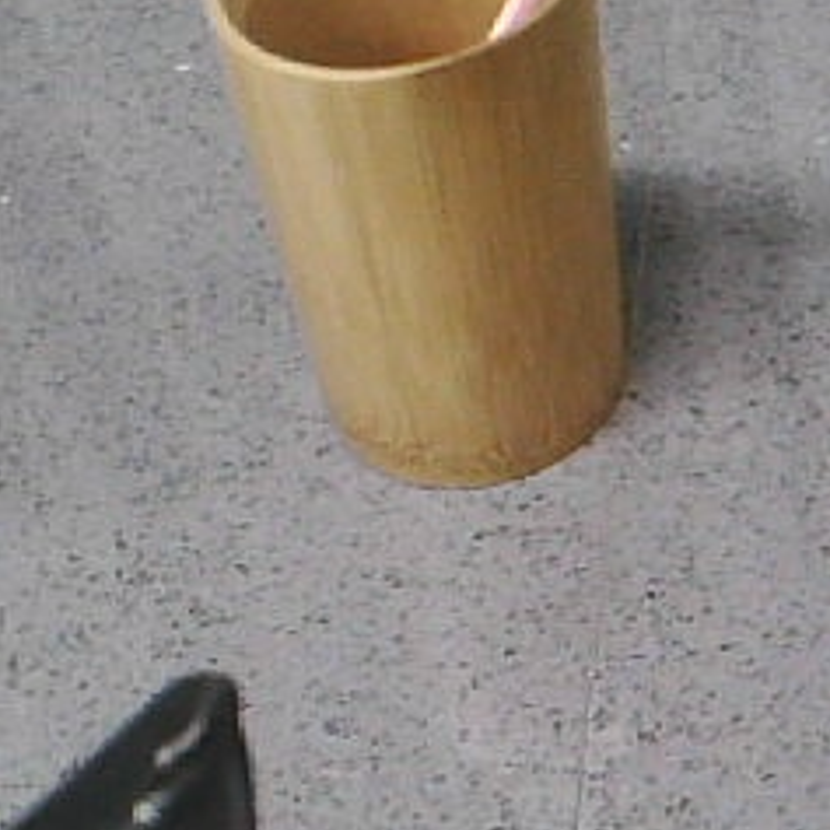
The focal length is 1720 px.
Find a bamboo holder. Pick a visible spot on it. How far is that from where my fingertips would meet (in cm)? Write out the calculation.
Where the fingertips would meet: at (698, 786), depth ≈ 11.7 cm
Bamboo holder: at (429, 159), depth ≈ 34.6 cm
Ahead = object depth - fingertip depth = 34.6 - 11.7 = 22.9 cm
Right of the fingertips ≈ -4.8 cm
Down from the fingertips ≈ -6.3 cm
Straight-line distance = √(ahead² + right² + down²) = √(22.9² + (-4.8)² + (-6.3)²) = 24.2 cm
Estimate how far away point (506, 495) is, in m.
0.42
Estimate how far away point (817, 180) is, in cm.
50.4
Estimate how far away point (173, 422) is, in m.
0.45
